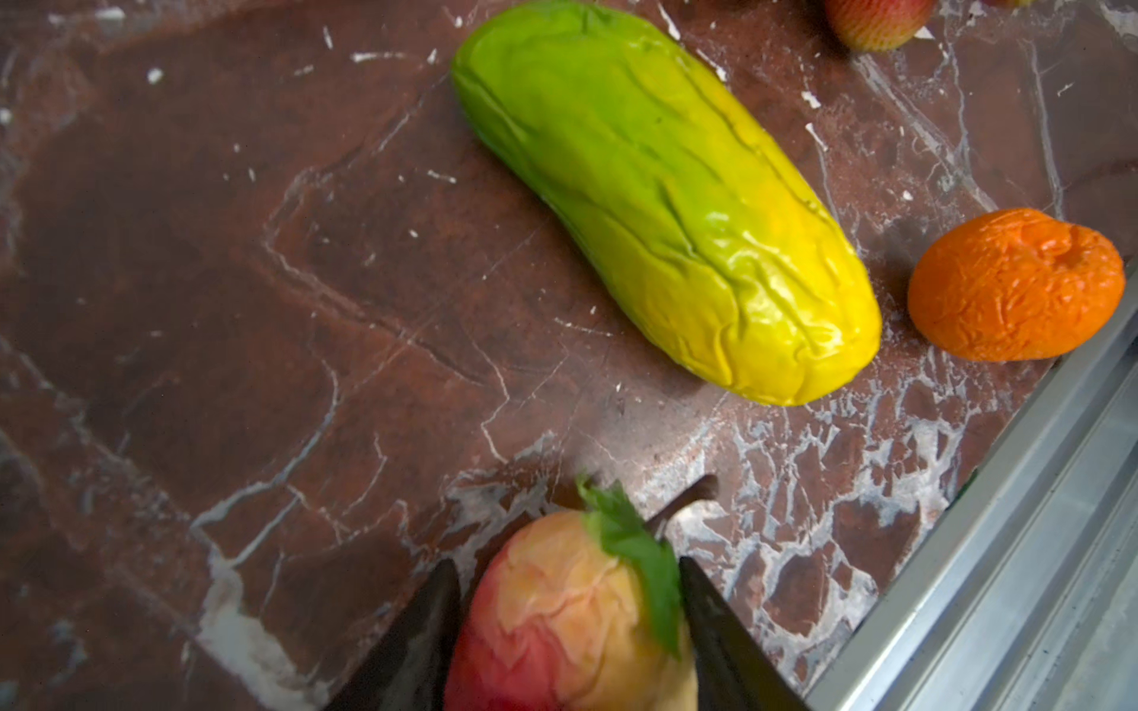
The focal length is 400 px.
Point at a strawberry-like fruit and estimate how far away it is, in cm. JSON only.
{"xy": [875, 25], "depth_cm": 14.7}
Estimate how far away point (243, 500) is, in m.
0.095
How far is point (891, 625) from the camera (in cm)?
13.6
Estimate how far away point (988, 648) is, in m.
0.144
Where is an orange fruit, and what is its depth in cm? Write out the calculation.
Position in the image: (1017, 285)
Edges: (1013, 209), (1019, 360)
Size in the image = sqrt((1019 - 1013)**2 + (360 - 209)**2) = 151 px
Physical size ~ 4.6 cm
Depth = focal length * physical size / size in the image = 400 * 4.6 / 151 = 12.2 cm
